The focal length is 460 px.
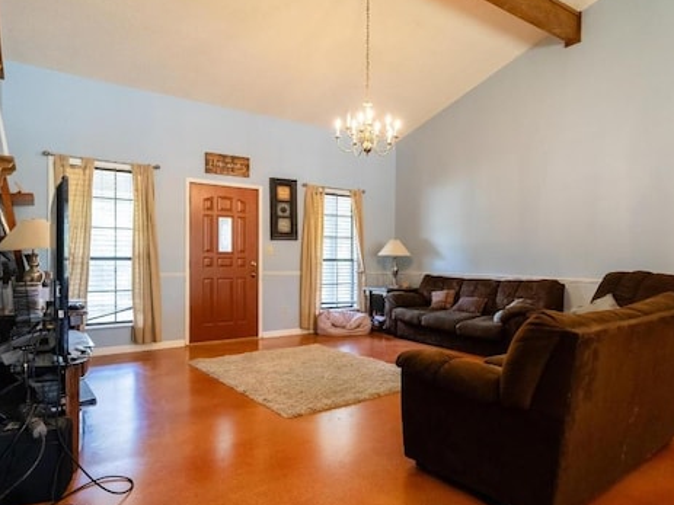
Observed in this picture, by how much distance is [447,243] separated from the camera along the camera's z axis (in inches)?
268

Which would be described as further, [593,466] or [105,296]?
[105,296]

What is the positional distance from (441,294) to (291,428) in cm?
375

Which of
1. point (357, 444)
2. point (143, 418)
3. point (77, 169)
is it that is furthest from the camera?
point (77, 169)

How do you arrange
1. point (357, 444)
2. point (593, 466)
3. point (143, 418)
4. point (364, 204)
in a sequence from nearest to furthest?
point (593, 466) → point (357, 444) → point (143, 418) → point (364, 204)

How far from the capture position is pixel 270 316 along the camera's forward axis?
6.54 meters

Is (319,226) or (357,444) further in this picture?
(319,226)

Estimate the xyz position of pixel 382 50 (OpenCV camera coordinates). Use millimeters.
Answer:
(540, -2371, 5415)

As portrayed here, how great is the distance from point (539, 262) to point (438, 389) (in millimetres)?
3928

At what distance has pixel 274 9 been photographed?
4.57 m

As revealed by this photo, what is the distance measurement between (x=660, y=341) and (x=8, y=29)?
228 inches

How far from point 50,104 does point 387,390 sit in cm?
463

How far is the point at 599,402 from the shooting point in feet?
6.37

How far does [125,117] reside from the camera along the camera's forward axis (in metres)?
5.50

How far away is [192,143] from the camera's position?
5.94 meters

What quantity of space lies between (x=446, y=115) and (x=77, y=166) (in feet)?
16.1

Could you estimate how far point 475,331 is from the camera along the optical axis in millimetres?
5117

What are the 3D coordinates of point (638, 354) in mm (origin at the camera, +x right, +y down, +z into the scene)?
(1474, 499, 2137)

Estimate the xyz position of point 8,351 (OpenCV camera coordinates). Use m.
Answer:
(-1.77, 0.54, 2.54)

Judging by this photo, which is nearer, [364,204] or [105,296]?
[105,296]

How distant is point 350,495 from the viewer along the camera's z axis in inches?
86.8

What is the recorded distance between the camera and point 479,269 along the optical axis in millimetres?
6325

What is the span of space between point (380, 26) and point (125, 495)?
484 cm
